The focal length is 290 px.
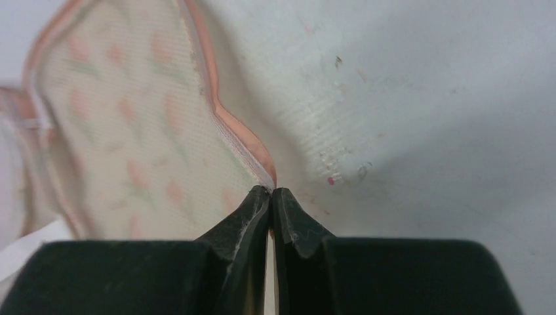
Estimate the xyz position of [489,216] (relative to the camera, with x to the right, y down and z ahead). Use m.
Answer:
(0.119, 0.033, 0.157)

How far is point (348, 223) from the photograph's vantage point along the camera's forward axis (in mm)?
181

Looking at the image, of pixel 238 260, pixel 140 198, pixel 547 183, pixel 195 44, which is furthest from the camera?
pixel 140 198

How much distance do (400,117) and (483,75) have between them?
0.156 ft

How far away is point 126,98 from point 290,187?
0.486 feet

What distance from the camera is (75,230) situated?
24.8cm

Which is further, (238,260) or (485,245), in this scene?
(485,245)

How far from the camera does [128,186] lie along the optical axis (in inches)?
9.05

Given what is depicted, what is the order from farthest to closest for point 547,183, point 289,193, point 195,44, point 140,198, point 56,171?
point 56,171, point 140,198, point 195,44, point 547,183, point 289,193

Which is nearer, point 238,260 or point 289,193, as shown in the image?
point 238,260

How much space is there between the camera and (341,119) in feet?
0.585

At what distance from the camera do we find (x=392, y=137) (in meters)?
0.170

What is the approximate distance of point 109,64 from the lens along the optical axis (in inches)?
8.90

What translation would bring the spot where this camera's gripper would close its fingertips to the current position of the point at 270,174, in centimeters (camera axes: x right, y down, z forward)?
(-0.1, -0.7, 3.4)

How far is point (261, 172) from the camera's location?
182 mm

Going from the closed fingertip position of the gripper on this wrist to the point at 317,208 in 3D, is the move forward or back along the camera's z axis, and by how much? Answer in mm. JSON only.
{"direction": "forward", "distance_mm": 37}

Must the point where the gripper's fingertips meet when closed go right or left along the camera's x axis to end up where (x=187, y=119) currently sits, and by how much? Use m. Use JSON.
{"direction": "left", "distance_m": 0.061}

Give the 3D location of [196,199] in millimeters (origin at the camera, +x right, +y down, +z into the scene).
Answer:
(-59, 32, 211)

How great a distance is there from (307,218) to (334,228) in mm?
94

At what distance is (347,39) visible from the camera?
174 millimetres

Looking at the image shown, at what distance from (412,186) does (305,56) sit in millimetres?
104

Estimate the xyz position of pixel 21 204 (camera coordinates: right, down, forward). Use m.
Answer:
(-0.241, 0.045, 0.266)

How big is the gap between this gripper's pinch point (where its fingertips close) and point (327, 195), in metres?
0.051

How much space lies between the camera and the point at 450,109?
0.160m

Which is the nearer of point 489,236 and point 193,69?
point 489,236

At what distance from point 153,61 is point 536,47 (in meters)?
0.238

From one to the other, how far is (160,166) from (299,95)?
12.0 cm
